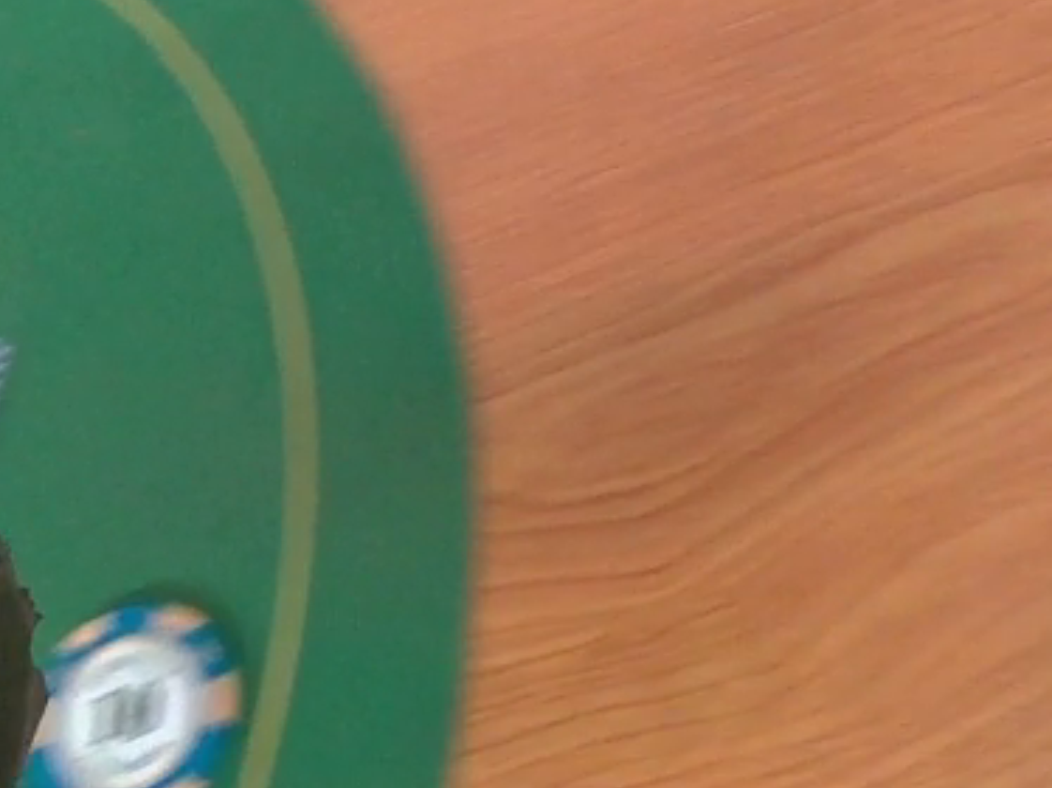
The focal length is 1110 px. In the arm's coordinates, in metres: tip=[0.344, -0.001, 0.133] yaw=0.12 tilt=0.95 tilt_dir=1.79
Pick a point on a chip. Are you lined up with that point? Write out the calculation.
Chip: at (142, 685)
Spot straight below the gripper: (657, 732)
Gap right in the image ~ -0.098 m
Gap up in the image ~ 0.007 m
Image right, in the arm's axes = (cos(yaw), sin(yaw)) = (cos(0.12), sin(0.12)) = (0.993, 0.120)
Image up, in the arm's axes = (-sin(yaw), cos(yaw)) = (-0.120, 0.993)
Move = gap right * image right + gap up * image up = -0.098 * (0.993, 0.120) + 0.007 * (-0.120, 0.993) = (-0.098, -0.005) m
Target = tip + move = (0.344, -0.001) + (-0.098, -0.005) = (0.246, -0.006) m
Length of the move = sqrt((-0.098)**2 + (-0.005)**2) = 0.098 m
Lined up (within 0.02 m)? 0.098 >= 0.02, so no
